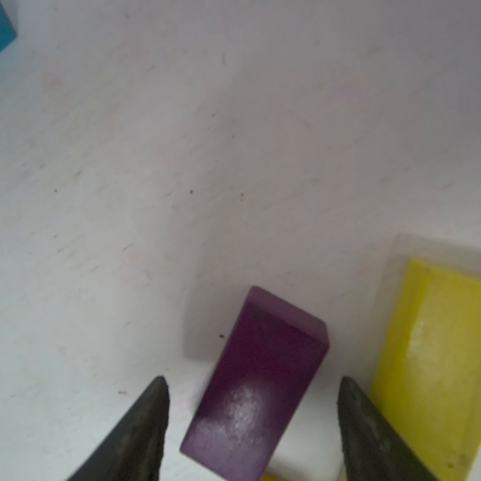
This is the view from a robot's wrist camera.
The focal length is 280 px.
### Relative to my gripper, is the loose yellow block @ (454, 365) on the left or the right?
right

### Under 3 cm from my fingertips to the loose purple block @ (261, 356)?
yes

